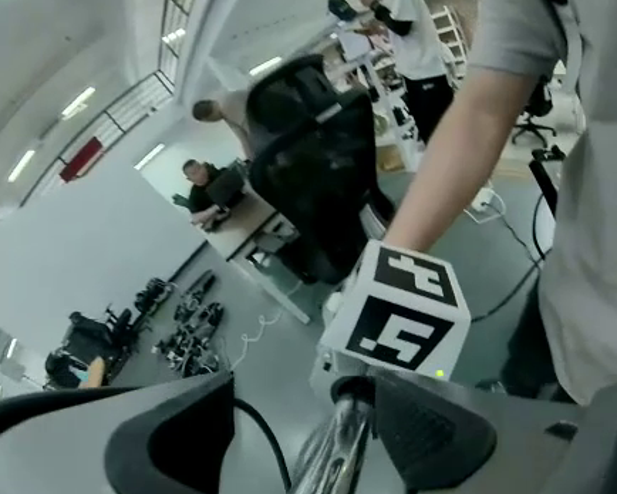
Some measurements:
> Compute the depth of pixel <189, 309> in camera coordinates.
Around 2.33 metres.
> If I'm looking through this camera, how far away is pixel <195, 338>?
Around 1.81 metres.
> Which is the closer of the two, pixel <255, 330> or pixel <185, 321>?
Pixel <255, 330>.
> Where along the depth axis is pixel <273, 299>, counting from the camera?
Around 1.81 metres.
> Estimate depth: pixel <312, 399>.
Around 1.04 metres.
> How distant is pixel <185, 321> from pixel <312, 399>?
Around 1.92 metres.
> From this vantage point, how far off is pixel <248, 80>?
Around 2.74 metres.
